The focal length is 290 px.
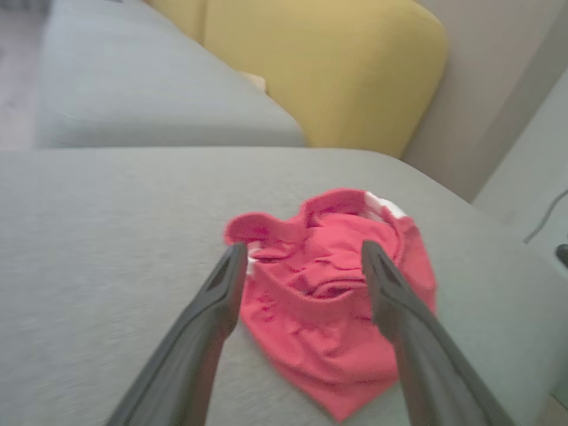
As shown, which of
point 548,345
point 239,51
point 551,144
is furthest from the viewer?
point 239,51

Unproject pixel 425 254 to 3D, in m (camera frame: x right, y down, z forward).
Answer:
(0.131, 0.038, 0.259)

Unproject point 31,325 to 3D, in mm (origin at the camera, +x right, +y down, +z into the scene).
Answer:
(-153, 68, 174)

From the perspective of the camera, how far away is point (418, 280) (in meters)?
0.232

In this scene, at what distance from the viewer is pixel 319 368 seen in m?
0.178

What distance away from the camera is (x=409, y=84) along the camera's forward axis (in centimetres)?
73.3

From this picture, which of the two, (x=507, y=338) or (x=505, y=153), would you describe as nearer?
(x=507, y=338)

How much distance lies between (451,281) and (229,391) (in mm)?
276

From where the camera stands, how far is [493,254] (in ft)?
1.348

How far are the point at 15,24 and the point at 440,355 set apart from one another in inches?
126.85

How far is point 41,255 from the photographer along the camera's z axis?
21.5 cm

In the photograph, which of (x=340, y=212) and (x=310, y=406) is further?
(x=340, y=212)

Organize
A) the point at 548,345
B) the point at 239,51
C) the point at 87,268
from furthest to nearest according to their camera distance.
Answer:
the point at 239,51
the point at 548,345
the point at 87,268

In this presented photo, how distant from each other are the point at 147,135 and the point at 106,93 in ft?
0.382

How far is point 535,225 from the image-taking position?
0.787 meters

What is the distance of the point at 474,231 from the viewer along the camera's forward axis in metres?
0.453

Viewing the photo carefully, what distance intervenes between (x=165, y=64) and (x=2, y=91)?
1005 mm

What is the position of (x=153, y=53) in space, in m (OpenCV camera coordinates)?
(-0.368, -0.452, 0.847)

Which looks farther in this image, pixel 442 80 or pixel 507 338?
pixel 442 80

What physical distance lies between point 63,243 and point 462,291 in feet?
1.294

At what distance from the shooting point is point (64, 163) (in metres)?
0.319

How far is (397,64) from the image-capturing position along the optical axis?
0.682m

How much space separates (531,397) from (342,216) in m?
0.253
